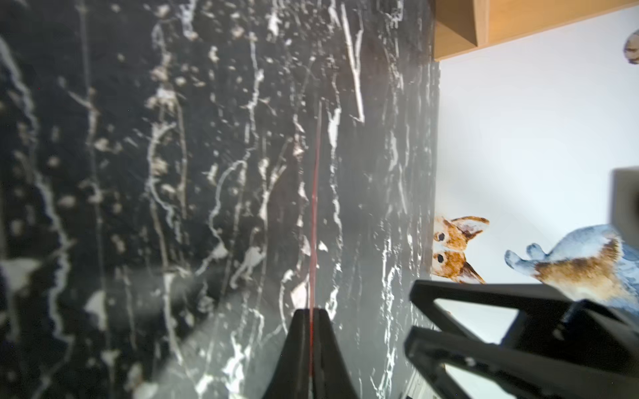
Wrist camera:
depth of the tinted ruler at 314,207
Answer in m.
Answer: 0.15 metres.
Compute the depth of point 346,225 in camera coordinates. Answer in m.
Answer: 0.18 metres.
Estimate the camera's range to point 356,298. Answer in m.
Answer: 0.20 metres.
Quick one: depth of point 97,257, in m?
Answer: 0.07 metres.
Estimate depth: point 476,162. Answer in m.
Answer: 0.46 metres.
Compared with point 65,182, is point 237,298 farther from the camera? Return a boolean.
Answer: True
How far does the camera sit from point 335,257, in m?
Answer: 0.17 metres.
